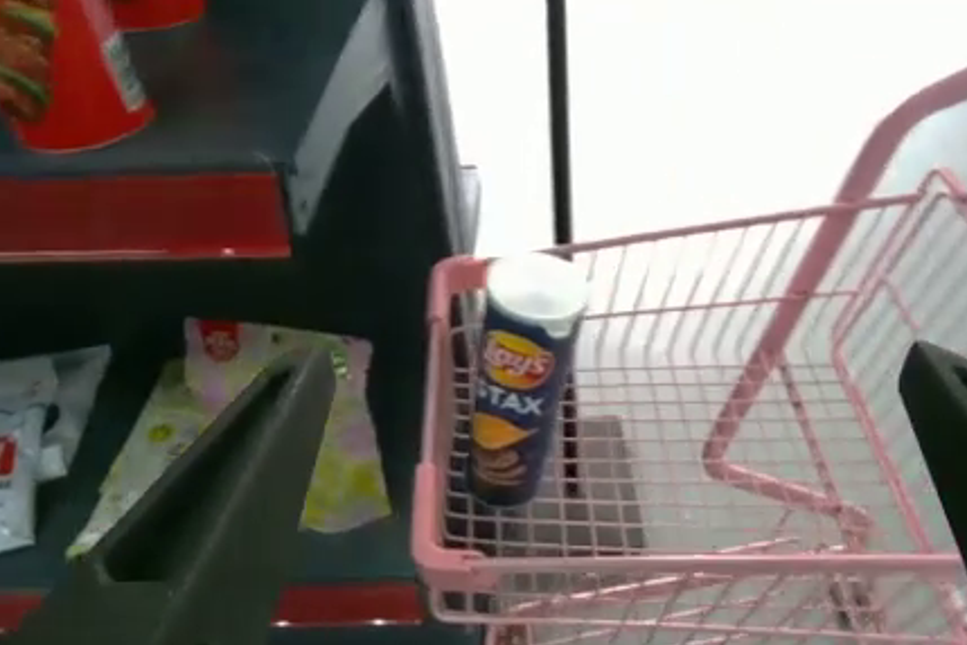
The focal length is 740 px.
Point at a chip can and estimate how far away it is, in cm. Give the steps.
Position in the image: (537, 289)
Opposite edges: (477, 376), (562, 385)
Size in pixels = sqrt((562 - 477)^2 + (385 - 376)^2) = 85 px
Physical size ≈ 5.9 cm
Distance = focal length * physical size / size in pixels = 740 * 5.9 / 85 = 51.4 cm
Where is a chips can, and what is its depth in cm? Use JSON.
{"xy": [41, 39], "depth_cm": 33.7}
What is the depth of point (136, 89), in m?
0.376
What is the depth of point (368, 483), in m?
0.678
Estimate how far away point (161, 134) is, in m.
0.384
